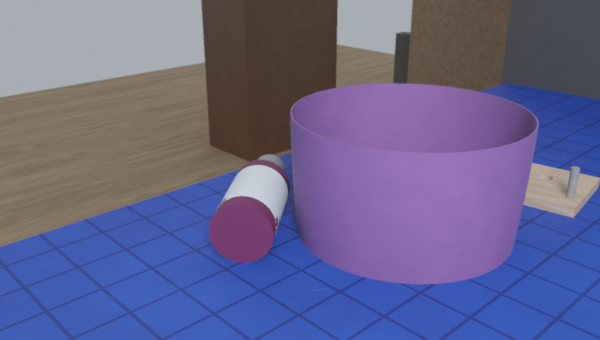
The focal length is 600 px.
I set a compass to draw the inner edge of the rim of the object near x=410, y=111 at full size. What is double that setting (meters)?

0.192 metres

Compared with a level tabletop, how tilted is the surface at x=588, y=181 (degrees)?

0 degrees

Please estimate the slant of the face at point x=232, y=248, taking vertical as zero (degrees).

0 degrees

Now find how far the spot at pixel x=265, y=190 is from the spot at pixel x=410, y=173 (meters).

0.129 metres

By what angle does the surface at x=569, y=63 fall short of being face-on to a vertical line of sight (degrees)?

90 degrees

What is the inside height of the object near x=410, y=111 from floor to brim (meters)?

0.101 metres

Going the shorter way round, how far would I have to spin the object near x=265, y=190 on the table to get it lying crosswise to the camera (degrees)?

83 degrees

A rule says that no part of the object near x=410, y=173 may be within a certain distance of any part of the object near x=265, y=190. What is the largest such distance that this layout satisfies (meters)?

0.007 metres

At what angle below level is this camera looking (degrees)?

22 degrees

